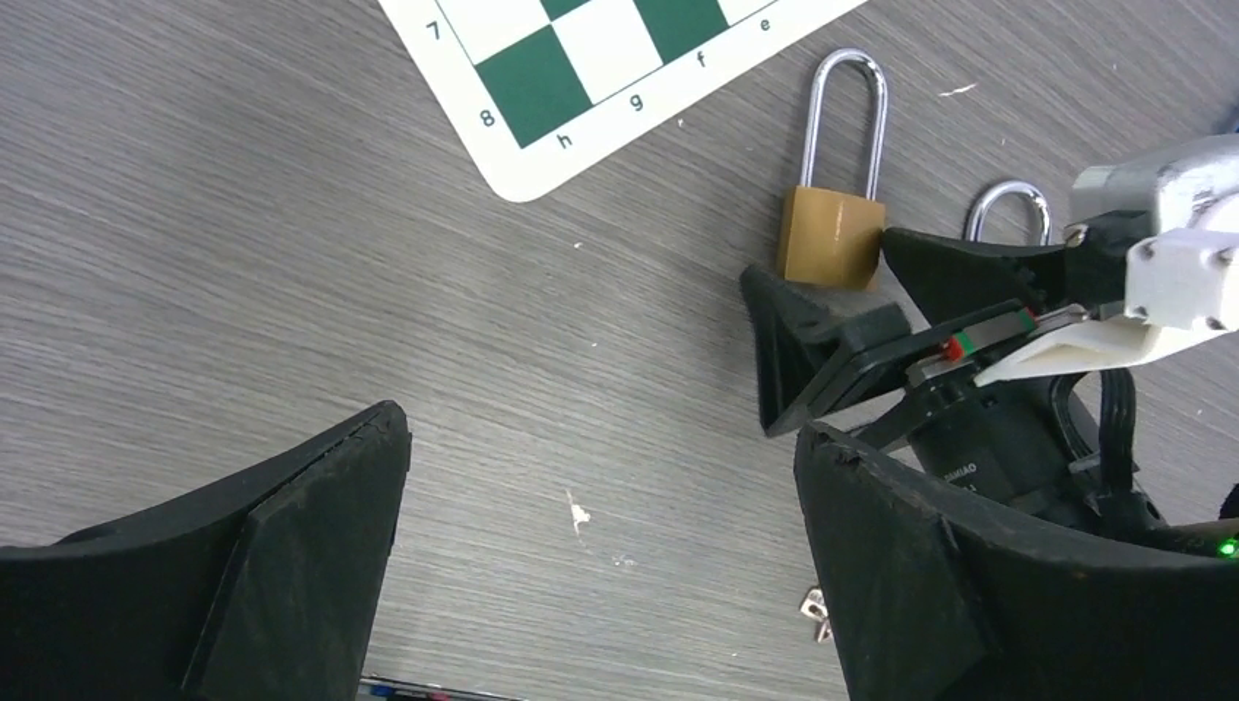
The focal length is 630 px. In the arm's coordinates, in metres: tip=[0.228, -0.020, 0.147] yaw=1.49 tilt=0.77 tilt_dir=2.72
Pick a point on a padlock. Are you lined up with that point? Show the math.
Padlock: at (832, 219)
Where the gripper would land if lowered vertically: (511, 348)
Gap right in the image: about 0.151 m
Gap up in the image: about 0.058 m
Image right, in the arm's axes = (cos(yaw), sin(yaw)) = (cos(1.49), sin(1.49)) = (0.081, 0.997)
Image up, in the arm's axes = (-sin(yaw), cos(yaw)) = (-0.997, 0.081)
Move = gap right * image right + gap up * image up = 0.151 * (0.081, 0.997) + 0.058 * (-0.997, 0.081) = (-0.046, 0.155) m
New position = tip + move = (0.228, -0.020) + (-0.046, 0.155) = (0.182, 0.135) m
Length of the move = sqrt((-0.046)^2 + 0.155^2) = 0.162 m
Lined up (within 0.02 m)? 0.162 >= 0.02, so no
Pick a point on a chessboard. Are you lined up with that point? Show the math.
Chessboard: at (557, 76)
Where the gripper would land if lowered vertically: (511, 348)
Gap right in the image: about 0.020 m
Gap up in the image: about 0.115 m
Image right, in the arm's axes = (cos(yaw), sin(yaw)) = (cos(1.49), sin(1.49)) = (0.081, 0.997)
Image up, in the arm's axes = (-sin(yaw), cos(yaw)) = (-0.997, 0.081)
Move = gap right * image right + gap up * image up = 0.020 * (0.081, 0.997) + 0.115 * (-0.997, 0.081) = (-0.113, 0.029) m
New position = tip + move = (0.228, -0.020) + (-0.113, 0.029) = (0.115, 0.009) m
Length of the move = sqrt((-0.113)^2 + 0.029^2) = 0.117 m
Lined up (within 0.02 m)? 0.117 >= 0.02, so no
